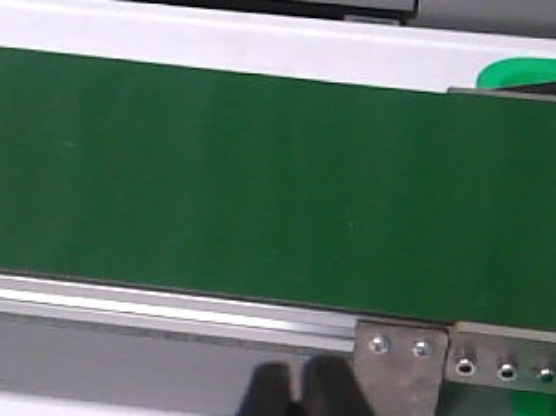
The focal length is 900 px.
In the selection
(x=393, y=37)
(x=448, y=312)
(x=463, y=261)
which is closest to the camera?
(x=448, y=312)

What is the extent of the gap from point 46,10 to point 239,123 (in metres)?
0.271

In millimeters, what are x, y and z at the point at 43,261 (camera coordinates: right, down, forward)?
(-88, 20, 343)

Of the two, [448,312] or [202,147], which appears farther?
[202,147]

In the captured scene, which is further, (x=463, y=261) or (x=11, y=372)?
(x=11, y=372)

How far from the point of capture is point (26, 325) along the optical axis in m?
0.394

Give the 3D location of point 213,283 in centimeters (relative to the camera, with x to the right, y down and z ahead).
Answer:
(-2.4, 2.8, 33.7)

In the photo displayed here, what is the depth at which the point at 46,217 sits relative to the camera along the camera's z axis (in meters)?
0.362

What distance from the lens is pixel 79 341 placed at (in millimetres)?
402

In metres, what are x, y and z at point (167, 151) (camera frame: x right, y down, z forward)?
(-0.048, -0.025, 0.396)

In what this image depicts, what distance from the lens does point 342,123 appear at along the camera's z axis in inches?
16.36

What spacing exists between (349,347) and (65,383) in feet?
0.426

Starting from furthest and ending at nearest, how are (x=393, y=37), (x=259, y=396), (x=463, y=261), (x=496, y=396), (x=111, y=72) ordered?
(x=393, y=37) > (x=111, y=72) > (x=496, y=396) > (x=463, y=261) > (x=259, y=396)

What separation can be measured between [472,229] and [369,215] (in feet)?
0.137

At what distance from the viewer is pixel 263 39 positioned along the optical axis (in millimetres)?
608

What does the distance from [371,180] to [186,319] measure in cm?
10.3

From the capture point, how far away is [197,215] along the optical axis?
0.366 meters

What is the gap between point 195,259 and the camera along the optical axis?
0.346 meters

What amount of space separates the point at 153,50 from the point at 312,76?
107 millimetres

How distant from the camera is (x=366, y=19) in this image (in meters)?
0.635

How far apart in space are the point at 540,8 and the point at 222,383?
37.1 cm

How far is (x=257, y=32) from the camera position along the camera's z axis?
61.4cm
